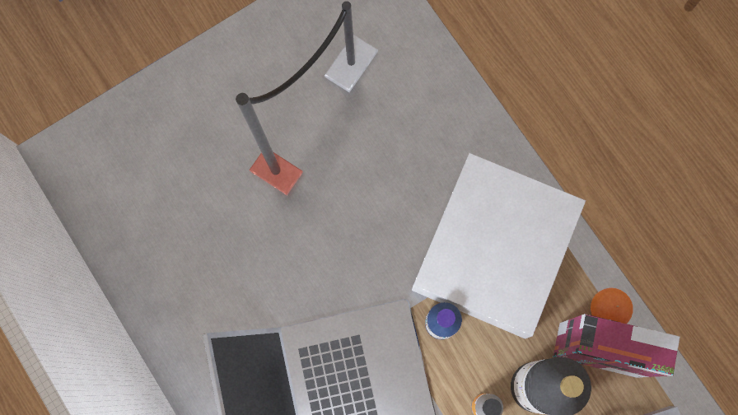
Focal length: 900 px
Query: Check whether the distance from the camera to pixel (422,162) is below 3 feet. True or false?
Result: false
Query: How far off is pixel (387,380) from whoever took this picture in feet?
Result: 5.2
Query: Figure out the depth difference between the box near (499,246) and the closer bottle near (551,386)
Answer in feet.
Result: 0.8
